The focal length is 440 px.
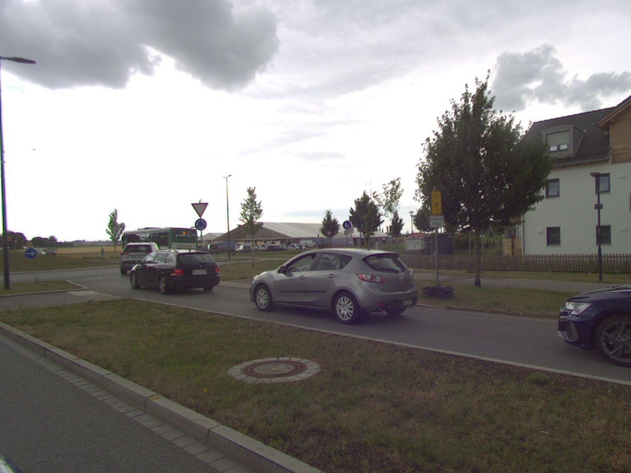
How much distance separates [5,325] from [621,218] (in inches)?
1072

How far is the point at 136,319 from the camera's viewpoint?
9.16m

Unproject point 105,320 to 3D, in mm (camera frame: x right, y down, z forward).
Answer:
(-4147, 1636, 9080)

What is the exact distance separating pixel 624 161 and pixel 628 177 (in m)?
0.88

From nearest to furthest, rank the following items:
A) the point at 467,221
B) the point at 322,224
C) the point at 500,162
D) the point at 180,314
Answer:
the point at 180,314 < the point at 500,162 < the point at 467,221 < the point at 322,224

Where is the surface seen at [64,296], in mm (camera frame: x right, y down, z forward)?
(-8097, 1902, 14914)

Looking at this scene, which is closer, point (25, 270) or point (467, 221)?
point (467, 221)

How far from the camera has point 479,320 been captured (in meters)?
8.60

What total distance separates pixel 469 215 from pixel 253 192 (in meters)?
19.3

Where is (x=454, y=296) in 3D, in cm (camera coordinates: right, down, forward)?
(375, 158, 1159)

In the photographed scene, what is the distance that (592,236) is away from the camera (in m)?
24.3

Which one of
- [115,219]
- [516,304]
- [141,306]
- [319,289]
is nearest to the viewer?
[319,289]

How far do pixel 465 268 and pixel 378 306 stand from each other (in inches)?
775

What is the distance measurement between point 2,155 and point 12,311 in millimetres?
8349

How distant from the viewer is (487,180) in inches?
544

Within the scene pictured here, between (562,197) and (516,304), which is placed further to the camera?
(562,197)

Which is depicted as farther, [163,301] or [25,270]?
[25,270]

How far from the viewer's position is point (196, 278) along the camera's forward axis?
559 inches

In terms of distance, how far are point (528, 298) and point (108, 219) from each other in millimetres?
50663

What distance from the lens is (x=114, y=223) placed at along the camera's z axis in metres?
53.3

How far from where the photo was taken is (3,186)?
54.5 feet

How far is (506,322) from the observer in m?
8.36

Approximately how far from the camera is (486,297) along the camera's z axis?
12.1m
